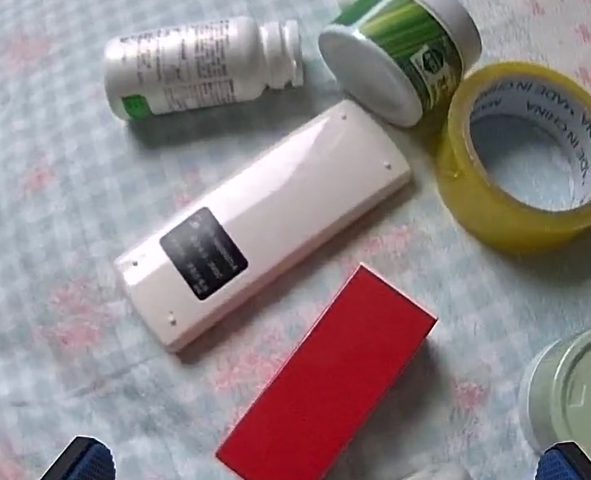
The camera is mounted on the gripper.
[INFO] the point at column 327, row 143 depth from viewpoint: 9.9 in
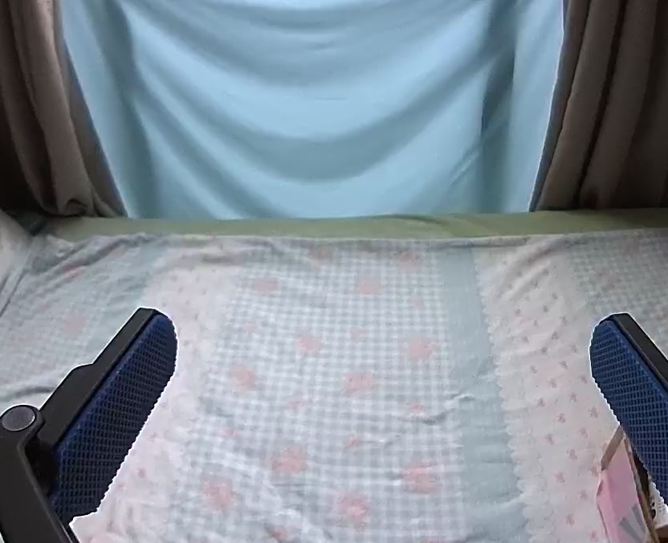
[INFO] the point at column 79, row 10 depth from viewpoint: 38.0 in
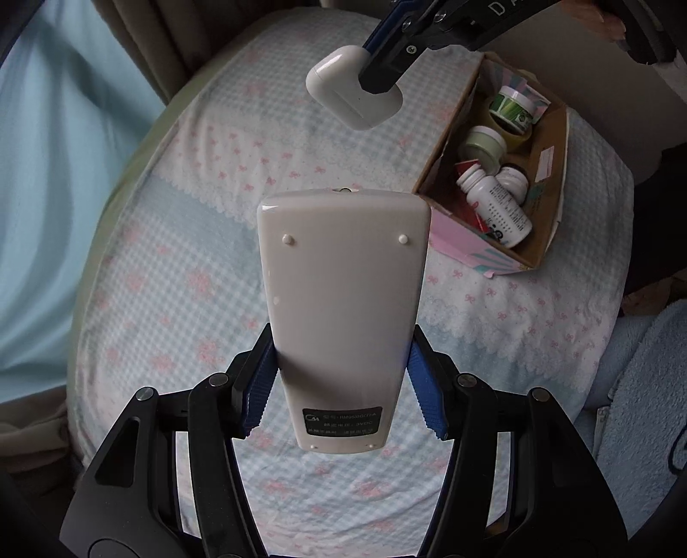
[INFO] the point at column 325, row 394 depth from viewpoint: 4.2 in
